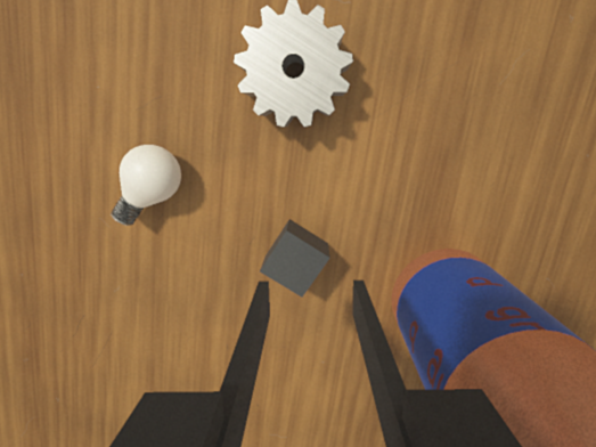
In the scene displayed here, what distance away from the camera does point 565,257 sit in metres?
0.207

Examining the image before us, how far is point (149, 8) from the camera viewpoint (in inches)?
7.37

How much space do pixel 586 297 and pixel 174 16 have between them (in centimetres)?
25.6

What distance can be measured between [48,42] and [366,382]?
0.243 metres

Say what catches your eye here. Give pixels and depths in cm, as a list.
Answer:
- bottle (533,382): 10.6 cm
- block (295,258): 18.7 cm
- gear (288,47): 16.6 cm
- bulb (145,181): 17.9 cm

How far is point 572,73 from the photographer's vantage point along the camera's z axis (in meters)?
0.186

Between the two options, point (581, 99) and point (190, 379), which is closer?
point (581, 99)

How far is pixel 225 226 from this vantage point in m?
0.210

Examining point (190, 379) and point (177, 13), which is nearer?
point (177, 13)

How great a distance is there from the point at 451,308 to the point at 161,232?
15.0 cm

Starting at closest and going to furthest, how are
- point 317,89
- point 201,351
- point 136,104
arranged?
1. point 317,89
2. point 136,104
3. point 201,351

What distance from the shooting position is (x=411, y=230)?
8.15 inches

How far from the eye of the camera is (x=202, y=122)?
198 millimetres

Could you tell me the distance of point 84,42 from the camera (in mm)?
192

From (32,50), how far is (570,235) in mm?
285

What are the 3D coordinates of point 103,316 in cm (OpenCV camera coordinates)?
(-11.2, 5.4, 22.6)

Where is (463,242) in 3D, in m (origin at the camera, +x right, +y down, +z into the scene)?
(0.088, 0.010, 0.207)

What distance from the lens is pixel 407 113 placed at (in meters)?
0.193
